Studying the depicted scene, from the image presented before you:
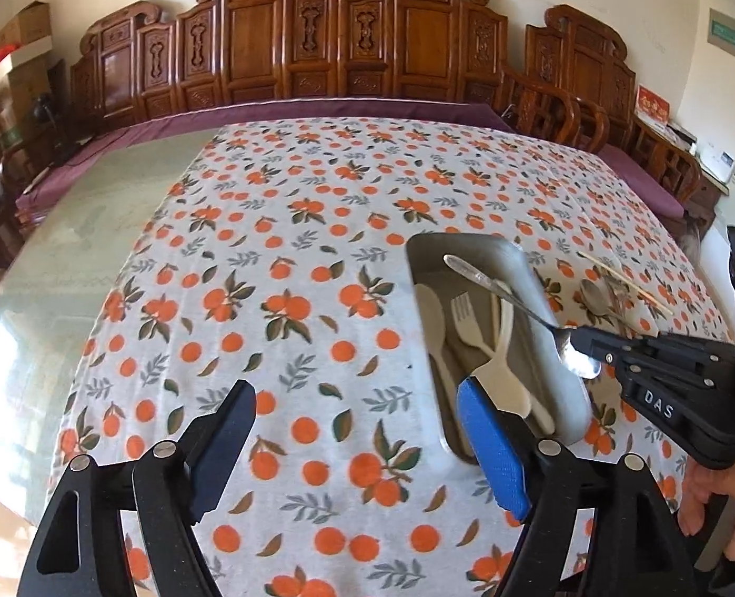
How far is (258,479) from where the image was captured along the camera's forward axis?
20.0 centimetres

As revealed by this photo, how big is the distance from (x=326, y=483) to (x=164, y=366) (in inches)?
7.00

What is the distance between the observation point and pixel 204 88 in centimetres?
103.2

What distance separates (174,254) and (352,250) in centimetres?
21.8

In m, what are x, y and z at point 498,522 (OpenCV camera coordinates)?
(0.099, 0.166, 0.184)

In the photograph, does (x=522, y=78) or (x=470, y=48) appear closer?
(x=522, y=78)

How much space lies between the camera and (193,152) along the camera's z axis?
52.9cm

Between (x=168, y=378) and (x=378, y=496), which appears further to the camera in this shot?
(x=168, y=378)

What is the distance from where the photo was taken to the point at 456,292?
32.1cm

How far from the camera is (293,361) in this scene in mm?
266

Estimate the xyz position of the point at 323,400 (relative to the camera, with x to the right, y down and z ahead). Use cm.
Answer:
(-3.4, 8.0, 24.5)

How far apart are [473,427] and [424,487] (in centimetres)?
13.6

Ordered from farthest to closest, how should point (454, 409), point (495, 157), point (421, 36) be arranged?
point (421, 36) → point (495, 157) → point (454, 409)

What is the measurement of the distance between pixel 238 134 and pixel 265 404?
57.6 centimetres

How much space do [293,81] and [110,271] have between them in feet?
3.688

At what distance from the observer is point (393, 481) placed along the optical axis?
0.678 feet

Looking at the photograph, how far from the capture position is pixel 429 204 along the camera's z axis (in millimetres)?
423

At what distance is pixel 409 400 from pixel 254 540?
16.3cm

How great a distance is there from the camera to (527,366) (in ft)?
0.887

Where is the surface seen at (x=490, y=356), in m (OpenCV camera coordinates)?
(0.108, 0.051, 0.268)

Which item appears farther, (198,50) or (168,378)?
(198,50)

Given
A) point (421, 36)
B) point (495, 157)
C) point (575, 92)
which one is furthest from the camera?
point (575, 92)

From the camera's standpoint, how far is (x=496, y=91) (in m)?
1.090
